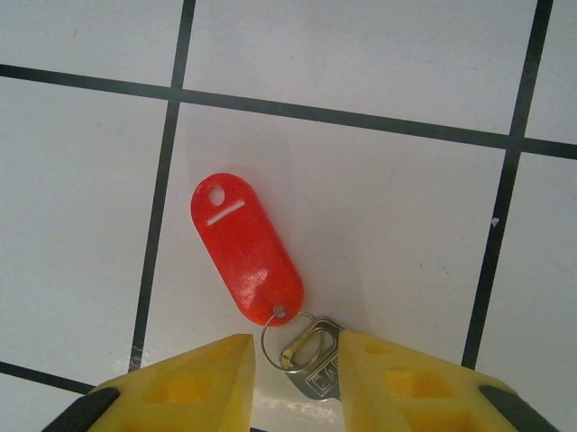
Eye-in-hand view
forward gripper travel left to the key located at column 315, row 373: 6 mm
